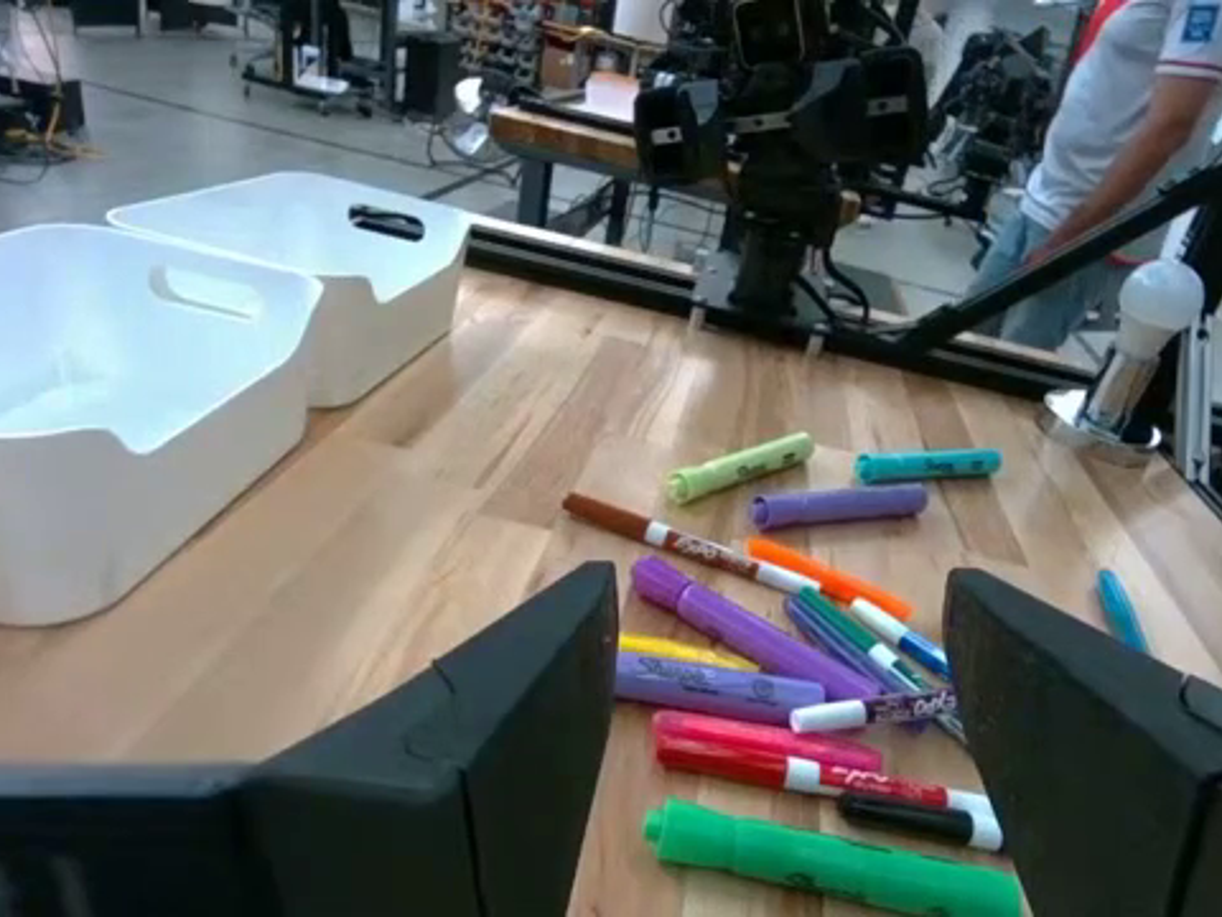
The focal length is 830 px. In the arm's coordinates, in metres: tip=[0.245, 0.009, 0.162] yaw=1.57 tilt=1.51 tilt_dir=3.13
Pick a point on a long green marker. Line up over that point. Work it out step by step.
Long green marker: pixel (805, 854)
Where the gripper would land: below the image
Gap right in the image ≈ 0.047 m
Gap up in the image ≈ 0.095 m
Image right, in the arm's axes = (cos(yaw), sin(yaw)) = (cos(1.57), sin(1.57)) = (0.001, 1.000)
Image up, in the arm's axes = (-sin(yaw), cos(yaw)) = (-1.000, 0.001)
Move = gap right × image right + gap up × image up = 0.047 × (0.001, 1.000) + 0.095 × (-1.000, 0.001) = (-0.095, 0.047) m
Target = tip + move = (0.245, 0.009) + (-0.095, 0.047) = (0.150, 0.056) m
Length of the move = √((-0.095)² + 0.047²) = 0.106 m
Already lined up (within 0.02 m)? 0.106 ≥ 0.02, so no
